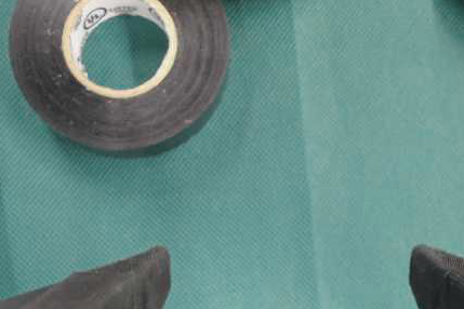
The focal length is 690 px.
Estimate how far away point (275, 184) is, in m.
0.24
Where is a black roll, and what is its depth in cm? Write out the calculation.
Position in the image: (151, 113)
Opposite edges: (13, 66), (226, 66)
Span in the image = 226 − 13 = 213 px
True span ≈ 6.8 cm
Distance from the camera = focal length × true span / span in the image = 690 × 6.8 / 213 = 22.0 cm
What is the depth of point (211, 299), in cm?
23.7
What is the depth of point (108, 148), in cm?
21.8
